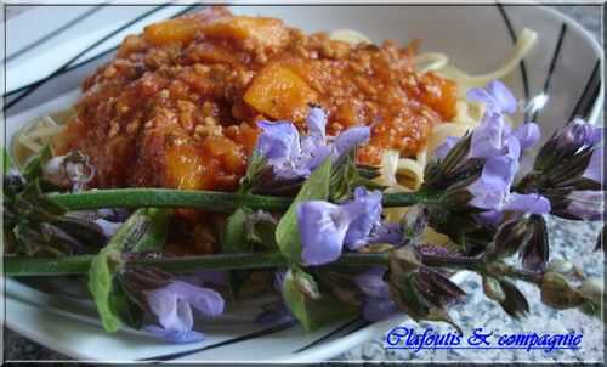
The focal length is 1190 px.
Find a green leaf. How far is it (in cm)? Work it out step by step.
Location: (115, 263)
Opposite edges: (97, 311), (143, 209)
Size in pixels = √((143 − 97)² + (311 − 209)²) = 112 px
True size ≈ 2.8 cm
Depth = focal length × true size / size in pixels = 1190 × 2.8 / 112 = 29.8 cm
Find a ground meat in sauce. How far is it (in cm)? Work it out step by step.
Location: (234, 88)
Opposite edges: (71, 120), (453, 84)
Size in pixels = √((453 − 71)² + (120 − 84)²) = 384 px
True size ≈ 12.6 cm
Depth = focal length × true size / size in pixels = 1190 × 12.6 / 384 = 39.0 cm
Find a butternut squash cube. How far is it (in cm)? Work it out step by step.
Location: (250, 30)
Opposite edges: (205, 26), (288, 34)
Size in pixels = √((288 − 205)² + (34 − 26)²) = 83 px
True size ≈ 2.8 cm
Depth = focal length × true size / size in pixels = 1190 × 2.8 / 83 = 40.1 cm
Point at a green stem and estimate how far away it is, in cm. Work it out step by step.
Location: (202, 199)
Opposite edges: (49, 196), (435, 199)
Size in pixels = √((435 − 49)² + (199 − 196)²) = 386 px
True size ≈ 10.0 cm
Depth = focal length × true size / size in pixels = 1190 × 10.0 / 386 = 30.8 cm
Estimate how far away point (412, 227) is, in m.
0.297
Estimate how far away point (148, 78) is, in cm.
38.8
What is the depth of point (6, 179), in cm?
31.0
